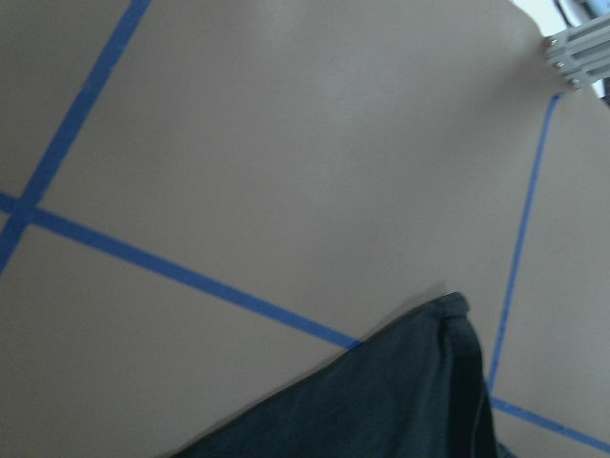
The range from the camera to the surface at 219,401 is 29.0 centimetres.
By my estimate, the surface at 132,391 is 26.4 centimetres from the camera.
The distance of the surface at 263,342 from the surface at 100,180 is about 14.8 centimetres.
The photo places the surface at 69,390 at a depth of 24.8 centimetres.
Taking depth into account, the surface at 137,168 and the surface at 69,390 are 13.4 centimetres apart.
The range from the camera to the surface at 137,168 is 27.4 centimetres.
